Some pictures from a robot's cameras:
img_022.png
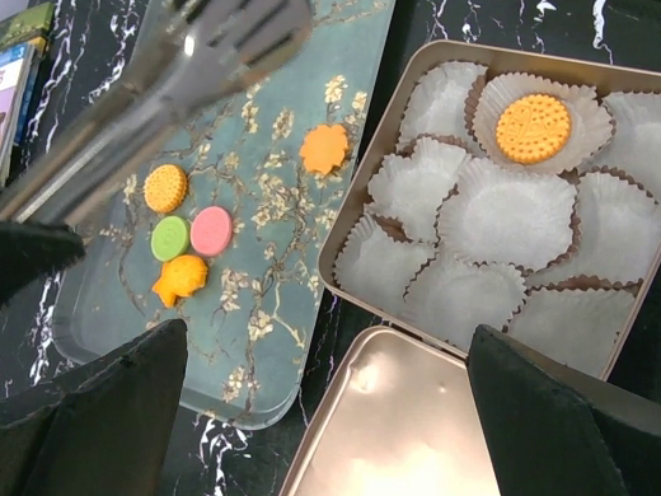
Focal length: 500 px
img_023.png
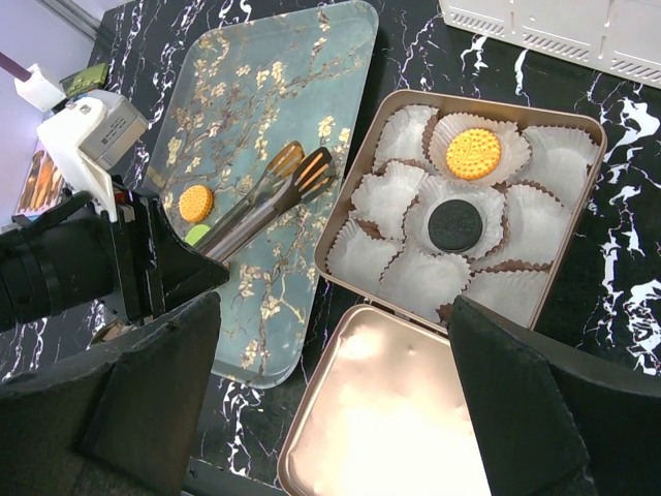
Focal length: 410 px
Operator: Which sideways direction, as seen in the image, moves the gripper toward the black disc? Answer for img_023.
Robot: right
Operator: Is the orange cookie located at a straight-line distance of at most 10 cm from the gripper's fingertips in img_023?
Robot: no
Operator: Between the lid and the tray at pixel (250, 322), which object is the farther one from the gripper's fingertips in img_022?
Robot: the tray
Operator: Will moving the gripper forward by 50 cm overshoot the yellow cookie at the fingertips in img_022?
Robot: yes
